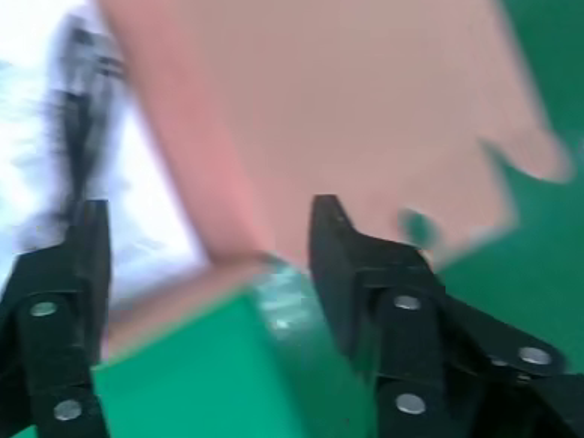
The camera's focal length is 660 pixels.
Give me the depth of point (413, 407).

9.7 centimeters

how far is it point (413, 407) to point (18, 47)

30.6 centimeters

Estimate how far from the lens point (270, 401) is.

39.4 centimeters

From the camera, how far is point (77, 146)?

32.8 centimeters

what depth is point (51, 331) at

10.4 centimeters

From the camera, how far is point (18, 47)?

32.9 centimeters

